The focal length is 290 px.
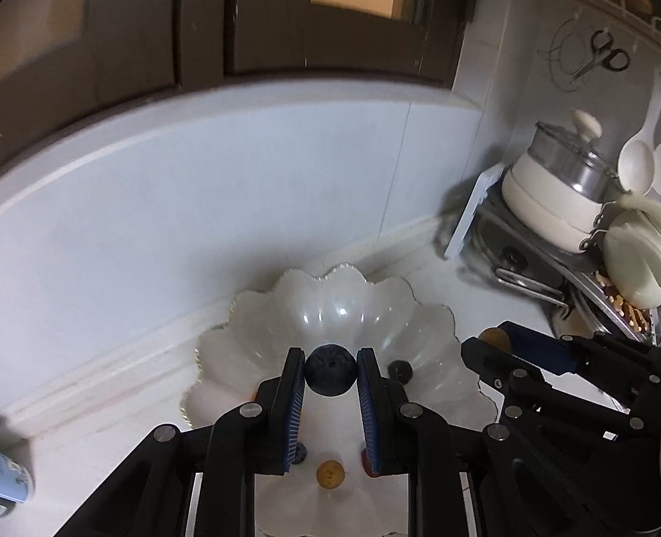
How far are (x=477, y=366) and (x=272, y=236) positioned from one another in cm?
21.9

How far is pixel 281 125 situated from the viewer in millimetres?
206

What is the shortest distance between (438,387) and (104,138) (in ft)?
1.238

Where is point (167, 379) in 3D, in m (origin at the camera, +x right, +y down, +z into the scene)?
(-0.188, 0.125, 0.276)

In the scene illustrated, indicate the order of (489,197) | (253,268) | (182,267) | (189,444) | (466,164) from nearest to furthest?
(189,444) < (182,267) < (253,268) < (489,197) < (466,164)

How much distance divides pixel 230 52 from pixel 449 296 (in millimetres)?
418

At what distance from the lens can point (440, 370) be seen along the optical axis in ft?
0.929

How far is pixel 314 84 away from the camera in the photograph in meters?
0.241

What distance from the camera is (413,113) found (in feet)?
0.920

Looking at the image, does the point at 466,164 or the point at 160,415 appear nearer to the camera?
the point at 160,415

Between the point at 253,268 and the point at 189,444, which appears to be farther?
the point at 253,268

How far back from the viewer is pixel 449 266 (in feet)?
1.505

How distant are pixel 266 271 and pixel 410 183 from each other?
0.724ft

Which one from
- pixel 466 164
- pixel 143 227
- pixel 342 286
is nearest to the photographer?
pixel 143 227

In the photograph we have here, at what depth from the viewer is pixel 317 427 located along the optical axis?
0.256 m

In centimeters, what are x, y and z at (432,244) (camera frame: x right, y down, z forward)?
(18.1, -4.5, 49.3)

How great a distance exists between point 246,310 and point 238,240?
0.074m

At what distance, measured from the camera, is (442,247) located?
0.490 m

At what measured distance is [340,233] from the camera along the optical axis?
34.7 cm

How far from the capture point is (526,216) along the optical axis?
1.072 ft

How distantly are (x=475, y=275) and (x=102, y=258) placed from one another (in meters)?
0.510

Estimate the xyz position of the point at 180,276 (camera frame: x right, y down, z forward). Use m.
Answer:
(-0.137, 0.006, 0.239)

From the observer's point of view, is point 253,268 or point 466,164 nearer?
point 253,268
